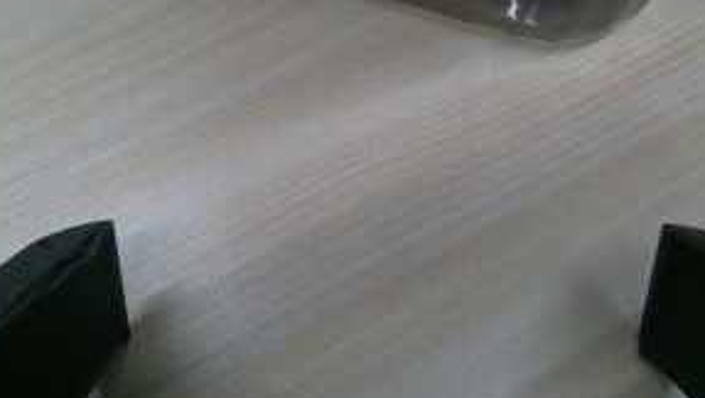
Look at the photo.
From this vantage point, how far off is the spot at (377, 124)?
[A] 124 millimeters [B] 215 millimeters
A
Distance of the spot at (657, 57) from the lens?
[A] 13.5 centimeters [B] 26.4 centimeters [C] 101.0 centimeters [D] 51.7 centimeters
A
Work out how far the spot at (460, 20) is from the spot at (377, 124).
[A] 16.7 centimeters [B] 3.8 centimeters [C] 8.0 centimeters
B
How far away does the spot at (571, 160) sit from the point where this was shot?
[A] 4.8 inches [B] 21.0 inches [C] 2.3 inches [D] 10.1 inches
A
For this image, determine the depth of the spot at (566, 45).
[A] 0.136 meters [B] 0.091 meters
A
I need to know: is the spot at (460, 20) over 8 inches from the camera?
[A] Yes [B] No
B
